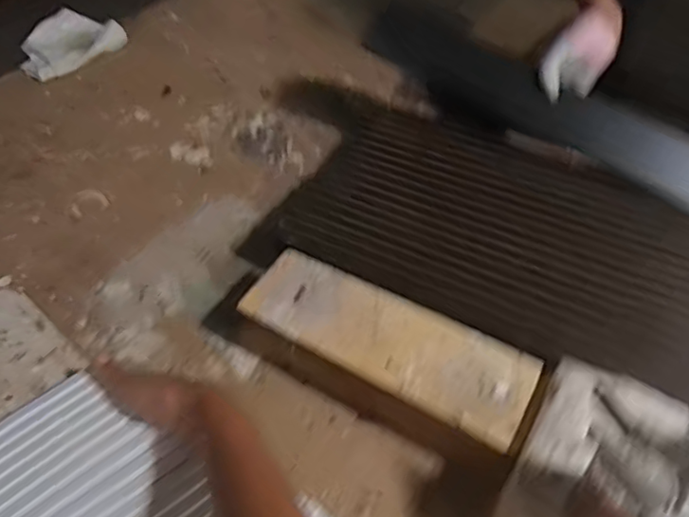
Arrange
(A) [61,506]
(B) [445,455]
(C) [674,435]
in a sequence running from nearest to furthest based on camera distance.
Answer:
(A) [61,506] → (C) [674,435] → (B) [445,455]

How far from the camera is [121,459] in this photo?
1.613 feet

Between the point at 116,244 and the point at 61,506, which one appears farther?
the point at 116,244

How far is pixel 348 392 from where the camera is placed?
0.696m

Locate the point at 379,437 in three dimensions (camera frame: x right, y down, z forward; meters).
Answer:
(0.037, 0.194, 0.663)

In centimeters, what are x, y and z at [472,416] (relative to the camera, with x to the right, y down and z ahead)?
(12.5, 15.6, 60.8)

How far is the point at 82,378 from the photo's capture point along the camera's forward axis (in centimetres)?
52.6

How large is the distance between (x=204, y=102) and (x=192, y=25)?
15.1 centimetres

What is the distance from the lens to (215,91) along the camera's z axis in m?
1.019

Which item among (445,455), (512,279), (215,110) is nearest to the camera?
(445,455)

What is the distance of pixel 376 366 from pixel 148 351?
0.267 metres

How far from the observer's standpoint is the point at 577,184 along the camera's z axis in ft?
2.722

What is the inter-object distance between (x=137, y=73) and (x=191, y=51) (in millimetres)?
104

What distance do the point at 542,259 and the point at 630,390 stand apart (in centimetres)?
19.9

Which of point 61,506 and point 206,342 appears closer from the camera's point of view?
point 61,506

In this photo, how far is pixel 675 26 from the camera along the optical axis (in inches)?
29.62

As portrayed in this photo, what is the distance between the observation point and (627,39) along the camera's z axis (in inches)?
31.22

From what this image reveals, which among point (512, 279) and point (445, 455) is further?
point (512, 279)

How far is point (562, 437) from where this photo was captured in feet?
1.860

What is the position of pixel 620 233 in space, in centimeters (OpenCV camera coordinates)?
(33.7, -3.0, 77.4)

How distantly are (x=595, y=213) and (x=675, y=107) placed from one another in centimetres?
15.9

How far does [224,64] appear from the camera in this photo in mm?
1032

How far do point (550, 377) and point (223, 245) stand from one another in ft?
1.425
